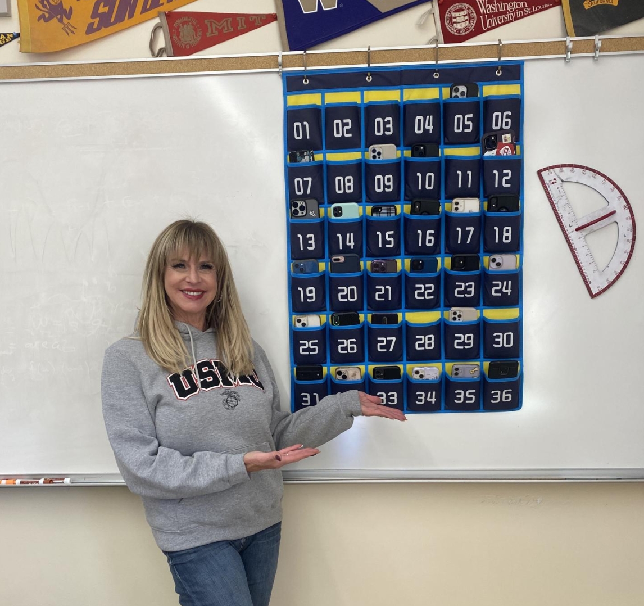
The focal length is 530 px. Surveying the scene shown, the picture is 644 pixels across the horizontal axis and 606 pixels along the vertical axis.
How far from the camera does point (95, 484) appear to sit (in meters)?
1.46

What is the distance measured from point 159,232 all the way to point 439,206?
0.75 meters

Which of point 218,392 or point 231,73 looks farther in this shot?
point 231,73

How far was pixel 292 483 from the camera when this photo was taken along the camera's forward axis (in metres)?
1.46

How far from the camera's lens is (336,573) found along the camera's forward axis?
1500mm

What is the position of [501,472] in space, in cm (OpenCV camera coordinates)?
(49, 46, 142)

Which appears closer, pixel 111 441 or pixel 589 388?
pixel 111 441

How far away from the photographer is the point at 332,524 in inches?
58.8

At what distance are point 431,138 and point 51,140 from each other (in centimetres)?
102

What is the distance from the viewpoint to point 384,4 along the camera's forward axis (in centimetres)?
140

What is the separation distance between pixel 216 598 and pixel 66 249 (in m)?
0.96

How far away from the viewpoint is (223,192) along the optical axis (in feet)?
4.65

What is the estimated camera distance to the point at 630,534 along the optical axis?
4.78 feet

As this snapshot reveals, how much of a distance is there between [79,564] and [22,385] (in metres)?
0.55

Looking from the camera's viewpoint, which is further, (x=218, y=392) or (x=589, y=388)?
(x=589, y=388)

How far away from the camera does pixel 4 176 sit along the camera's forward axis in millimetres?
1438

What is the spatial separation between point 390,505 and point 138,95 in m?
1.32

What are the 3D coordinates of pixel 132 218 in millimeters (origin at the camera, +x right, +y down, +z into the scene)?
(-512, -228, 1427)

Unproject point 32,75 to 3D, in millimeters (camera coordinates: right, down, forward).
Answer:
(-773, -609, 1416)

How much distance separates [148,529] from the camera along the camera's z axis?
151cm

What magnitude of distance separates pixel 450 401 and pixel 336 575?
0.60 meters
